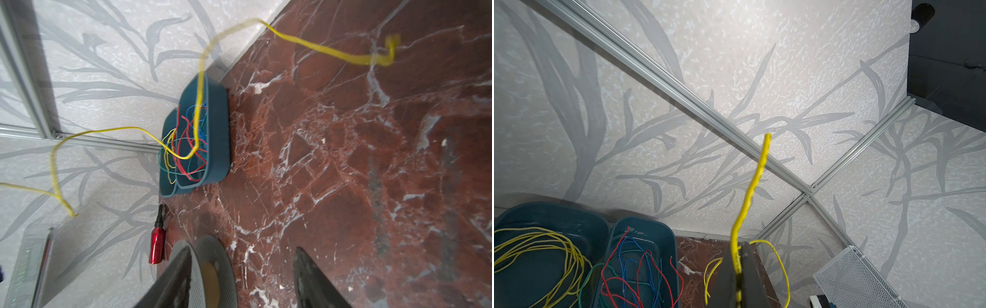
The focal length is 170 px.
1. Pick the farther one: the grey spool at pixel (224, 266) or the red cylinder at pixel (157, 245).
The red cylinder.
2. What's the distance from my viewpoint to pixel (257, 246)?
11.7 inches.
3. What's the range from the camera to pixel (39, 42)?
14.2 inches.
4. Work out whether pixel (399, 246) or pixel (297, 116) is the more distant one.
Pixel (297, 116).
5. Roughly how much farther back than pixel (397, 187) is pixel (297, 88)?
3.9 inches.
6. Find the real distance, not the image one, between pixel (257, 246) and the red cylinder at pixel (157, 245).
20.1 inches.
7. How much distance separates the camera from pixel (159, 129)?
28.9 inches.
8. Estimate the real-world distance between the grey spool at pixel (224, 266) and pixel (399, 246).
11.9 inches.
